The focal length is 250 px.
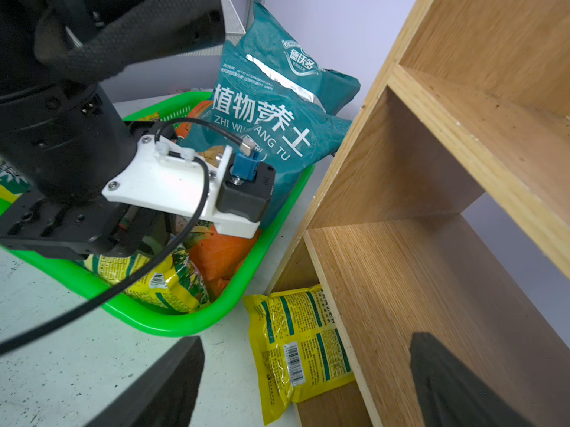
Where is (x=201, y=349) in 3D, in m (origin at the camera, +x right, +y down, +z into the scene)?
(-0.034, 0.053, 0.109)

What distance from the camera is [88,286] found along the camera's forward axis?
0.241 metres

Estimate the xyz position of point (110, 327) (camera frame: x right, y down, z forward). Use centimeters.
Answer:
(-20.0, 12.2, 31.1)

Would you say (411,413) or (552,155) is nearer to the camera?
(552,155)

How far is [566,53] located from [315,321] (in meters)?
0.339

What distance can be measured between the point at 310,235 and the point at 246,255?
0.375ft

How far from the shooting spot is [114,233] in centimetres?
16.6

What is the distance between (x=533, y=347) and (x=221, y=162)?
0.349 meters

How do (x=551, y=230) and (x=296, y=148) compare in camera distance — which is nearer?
(x=551, y=230)

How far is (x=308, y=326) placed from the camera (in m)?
0.321

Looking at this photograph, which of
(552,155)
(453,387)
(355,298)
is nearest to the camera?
(453,387)

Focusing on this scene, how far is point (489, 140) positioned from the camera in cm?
10.5

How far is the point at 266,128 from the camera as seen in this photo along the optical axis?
0.992 ft

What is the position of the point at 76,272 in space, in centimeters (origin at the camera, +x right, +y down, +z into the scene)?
(-18.8, 5.0, 24.5)

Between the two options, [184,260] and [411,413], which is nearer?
[411,413]

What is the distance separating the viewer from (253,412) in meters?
0.297

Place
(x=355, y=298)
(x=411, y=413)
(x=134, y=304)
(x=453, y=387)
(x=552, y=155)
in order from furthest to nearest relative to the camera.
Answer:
(x=134, y=304), (x=355, y=298), (x=411, y=413), (x=552, y=155), (x=453, y=387)

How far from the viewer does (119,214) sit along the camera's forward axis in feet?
0.542

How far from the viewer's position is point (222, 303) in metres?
0.271

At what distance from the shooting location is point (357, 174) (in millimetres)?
207

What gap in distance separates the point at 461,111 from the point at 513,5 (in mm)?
73

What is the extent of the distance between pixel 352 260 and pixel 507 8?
0.655ft

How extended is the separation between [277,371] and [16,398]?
243 millimetres
